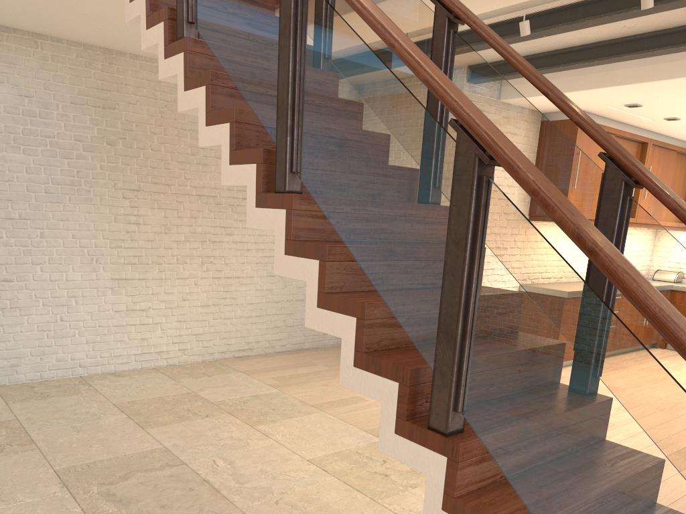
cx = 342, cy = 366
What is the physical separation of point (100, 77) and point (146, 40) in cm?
198

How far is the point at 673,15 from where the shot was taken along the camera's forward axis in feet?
13.0

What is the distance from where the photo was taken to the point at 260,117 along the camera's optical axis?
263 cm

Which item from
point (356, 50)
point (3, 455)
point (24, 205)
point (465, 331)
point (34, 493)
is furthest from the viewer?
point (24, 205)

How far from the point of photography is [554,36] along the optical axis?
4.54 m

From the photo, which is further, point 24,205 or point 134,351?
point 134,351

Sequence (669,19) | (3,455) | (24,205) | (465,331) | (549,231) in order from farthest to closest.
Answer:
(24,205) → (669,19) → (3,455) → (549,231) → (465,331)

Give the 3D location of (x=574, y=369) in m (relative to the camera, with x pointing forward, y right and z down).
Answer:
(1.58, 0.63, 0.01)

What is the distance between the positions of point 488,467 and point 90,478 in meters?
2.51

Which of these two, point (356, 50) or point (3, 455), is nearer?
point (356, 50)

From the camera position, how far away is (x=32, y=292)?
16.6 ft

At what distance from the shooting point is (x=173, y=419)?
178 inches

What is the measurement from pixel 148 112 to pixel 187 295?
1.72 metres

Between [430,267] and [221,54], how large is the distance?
1.72 metres

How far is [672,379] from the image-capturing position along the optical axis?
1.39 m

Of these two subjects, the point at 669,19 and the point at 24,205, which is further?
the point at 24,205

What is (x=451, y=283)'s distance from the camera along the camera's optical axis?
1.83m

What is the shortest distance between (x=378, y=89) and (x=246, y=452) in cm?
262

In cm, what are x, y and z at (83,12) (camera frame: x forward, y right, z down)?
(406, -180, -246)

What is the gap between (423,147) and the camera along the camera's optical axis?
191 cm

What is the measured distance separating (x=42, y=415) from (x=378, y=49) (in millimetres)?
3483

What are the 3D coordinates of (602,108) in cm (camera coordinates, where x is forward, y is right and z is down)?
(600, 267, -264)

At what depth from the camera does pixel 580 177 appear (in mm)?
2429
